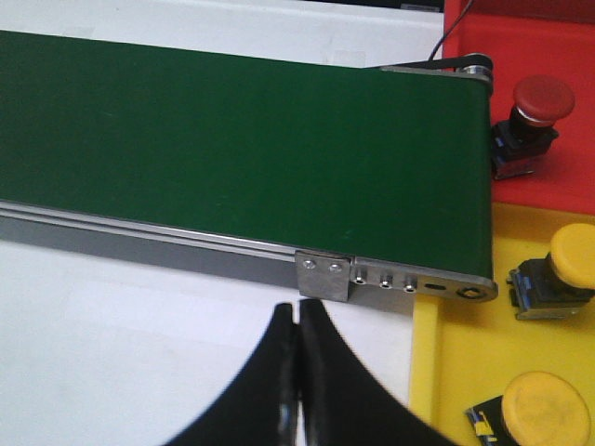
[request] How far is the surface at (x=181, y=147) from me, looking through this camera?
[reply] 306 mm.
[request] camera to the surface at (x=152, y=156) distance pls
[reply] 303 mm.
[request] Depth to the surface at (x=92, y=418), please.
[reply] 292 mm.
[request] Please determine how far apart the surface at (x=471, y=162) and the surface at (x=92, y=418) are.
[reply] 290 mm.
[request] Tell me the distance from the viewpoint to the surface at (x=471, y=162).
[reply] 291 mm.
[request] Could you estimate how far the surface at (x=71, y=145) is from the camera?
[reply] 311 mm.
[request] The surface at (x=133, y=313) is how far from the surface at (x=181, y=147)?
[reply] 123 mm.
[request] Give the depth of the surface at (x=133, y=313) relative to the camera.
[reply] 326 mm.
